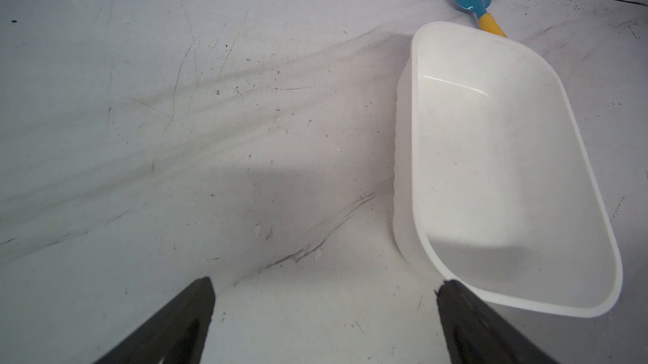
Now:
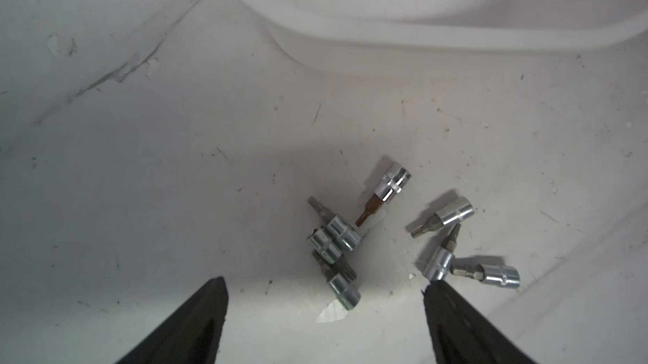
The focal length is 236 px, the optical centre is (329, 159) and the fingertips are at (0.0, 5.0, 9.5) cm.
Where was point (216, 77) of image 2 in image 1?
[357, 267]
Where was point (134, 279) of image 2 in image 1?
out of view
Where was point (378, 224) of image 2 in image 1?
out of view
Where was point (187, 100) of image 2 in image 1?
[338, 282]
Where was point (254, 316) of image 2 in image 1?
out of view
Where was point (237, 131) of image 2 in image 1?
[369, 309]
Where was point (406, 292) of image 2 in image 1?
out of view
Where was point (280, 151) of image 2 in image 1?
[397, 328]
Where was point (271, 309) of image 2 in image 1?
out of view
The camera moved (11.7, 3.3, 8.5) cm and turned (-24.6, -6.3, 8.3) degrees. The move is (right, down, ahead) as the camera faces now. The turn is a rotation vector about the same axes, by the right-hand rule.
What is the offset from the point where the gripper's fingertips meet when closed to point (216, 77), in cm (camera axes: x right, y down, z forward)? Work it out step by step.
In image 1: (357, 267)
Lens distortion: small
Without the rotation = (357, 267) rotated by (24.6, 6.3, -8.3) degrees = (388, 154)
Disparity in x = 388 - 216 = 172 px
Pixels from centre = 388 - 329 = 59 px
Depth = (focal length × move right - pixels from centre × move ahead) / disparity = (236 × 11.7 - 59 × 8.5) / 172 = (2761.2 - 501.5) / 172 = 2259.7 / 172 = 13.1 cm
Right of the camera ≈ -6.3 cm
Down from the camera ≈ -4.3 cm
Offset = (right, down, depth) - fingertips = (-6.3, -4.3, 13.1) - (0.0, 5.0, 9.5) = (-6.3, -9.3, 3.6) cm
If I closed now, would that point be between the fingertips? no
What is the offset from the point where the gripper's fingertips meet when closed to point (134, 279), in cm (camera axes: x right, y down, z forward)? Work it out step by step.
In image 1: out of view, so can't triangulate
Depth ≈ 13.1 cm
Right of the camera ≈ -10.9 cm
Down from the camera ≈ 6.2 cm
Offset = (right, down, depth) - fingertips = (-10.9, 6.2, 13.1) - (0.0, 5.0, 9.5) = (-10.9, 1.2, 3.6) cm
If I closed now, would that point be between the fingertips? no
